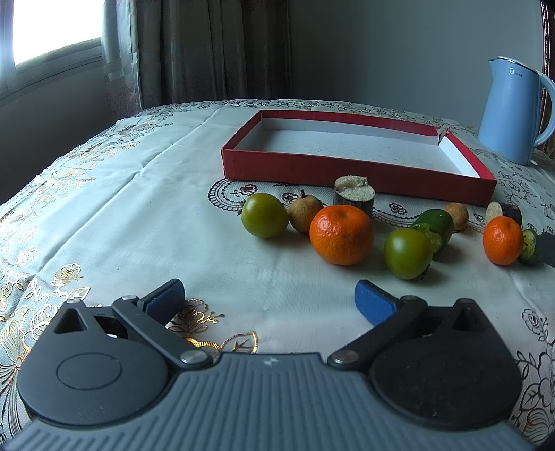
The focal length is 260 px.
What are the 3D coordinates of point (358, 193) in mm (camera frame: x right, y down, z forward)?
(70, -21, 197)

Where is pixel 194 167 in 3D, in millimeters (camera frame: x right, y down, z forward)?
(-93, -64, 304)

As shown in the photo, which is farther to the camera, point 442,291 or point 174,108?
point 174,108

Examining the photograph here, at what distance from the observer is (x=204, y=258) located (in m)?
0.183

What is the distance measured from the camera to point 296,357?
6.1cm

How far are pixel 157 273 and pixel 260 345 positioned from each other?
0.091 metres

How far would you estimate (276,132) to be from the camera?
0.396 metres

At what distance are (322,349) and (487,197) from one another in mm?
256

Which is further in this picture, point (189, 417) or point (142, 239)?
point (142, 239)

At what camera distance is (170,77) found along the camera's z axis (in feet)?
2.267

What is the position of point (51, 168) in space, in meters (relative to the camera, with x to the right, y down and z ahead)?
(-0.423, -0.099, 0.358)

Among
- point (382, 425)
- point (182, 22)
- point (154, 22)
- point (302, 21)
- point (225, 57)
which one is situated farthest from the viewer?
point (302, 21)

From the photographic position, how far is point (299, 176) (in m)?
0.253

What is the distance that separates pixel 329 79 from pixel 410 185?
1131mm

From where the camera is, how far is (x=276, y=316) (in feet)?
0.467

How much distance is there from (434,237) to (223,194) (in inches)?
7.67

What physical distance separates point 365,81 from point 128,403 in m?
1.310

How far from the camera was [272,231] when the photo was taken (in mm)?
188

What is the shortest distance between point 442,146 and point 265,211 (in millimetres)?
357

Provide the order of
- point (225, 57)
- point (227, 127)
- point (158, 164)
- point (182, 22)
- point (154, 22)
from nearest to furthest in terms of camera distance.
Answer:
point (158, 164) → point (227, 127) → point (154, 22) → point (182, 22) → point (225, 57)

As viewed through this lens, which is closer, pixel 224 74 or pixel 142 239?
pixel 142 239

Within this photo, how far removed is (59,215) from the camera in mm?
232

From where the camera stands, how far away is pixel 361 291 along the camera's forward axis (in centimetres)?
13.4
